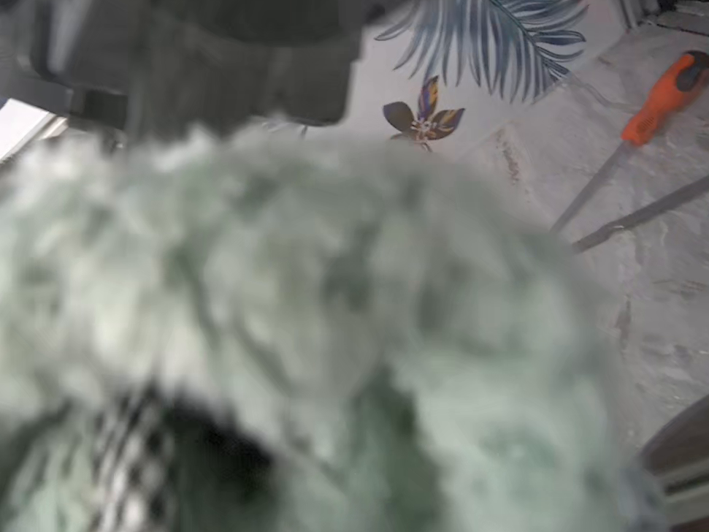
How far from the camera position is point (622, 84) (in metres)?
0.67

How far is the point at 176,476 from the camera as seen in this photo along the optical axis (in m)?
0.06

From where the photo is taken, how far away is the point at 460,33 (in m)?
0.68

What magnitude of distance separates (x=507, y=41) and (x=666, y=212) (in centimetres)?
29.4

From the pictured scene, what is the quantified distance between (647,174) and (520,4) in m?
0.27

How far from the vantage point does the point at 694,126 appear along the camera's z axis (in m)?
0.59

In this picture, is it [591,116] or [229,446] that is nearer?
[229,446]

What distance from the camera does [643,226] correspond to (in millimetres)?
553

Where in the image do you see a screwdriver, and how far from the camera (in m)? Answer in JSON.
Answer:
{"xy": [667, 101], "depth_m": 0.618}

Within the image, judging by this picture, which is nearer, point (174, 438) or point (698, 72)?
point (174, 438)

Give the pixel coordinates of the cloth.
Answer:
(150, 335)

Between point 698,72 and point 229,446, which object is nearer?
point 229,446

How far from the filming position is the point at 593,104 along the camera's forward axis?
669 mm

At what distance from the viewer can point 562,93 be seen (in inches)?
27.63

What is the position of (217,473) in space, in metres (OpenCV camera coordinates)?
(-0.019, 0.026, 0.067)

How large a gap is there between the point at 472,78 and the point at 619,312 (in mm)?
350

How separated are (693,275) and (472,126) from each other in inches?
13.21

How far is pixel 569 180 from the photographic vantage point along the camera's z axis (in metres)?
0.62

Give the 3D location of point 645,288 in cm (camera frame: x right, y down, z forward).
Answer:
(24.1, 1.2, 51.8)
